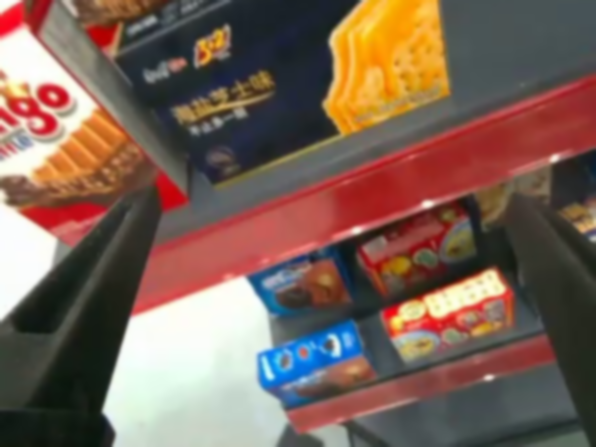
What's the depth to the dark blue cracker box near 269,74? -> about 23.4 centimeters
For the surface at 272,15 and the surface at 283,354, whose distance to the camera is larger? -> the surface at 283,354
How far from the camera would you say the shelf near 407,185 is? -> about 26.6 centimeters
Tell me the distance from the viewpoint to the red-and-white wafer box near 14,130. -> about 23.3 centimeters
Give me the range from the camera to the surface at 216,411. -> about 121.7 centimeters
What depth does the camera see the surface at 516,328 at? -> about 54.9 centimeters
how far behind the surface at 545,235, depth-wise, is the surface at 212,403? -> about 113.1 centimeters
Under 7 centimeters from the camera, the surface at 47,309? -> no
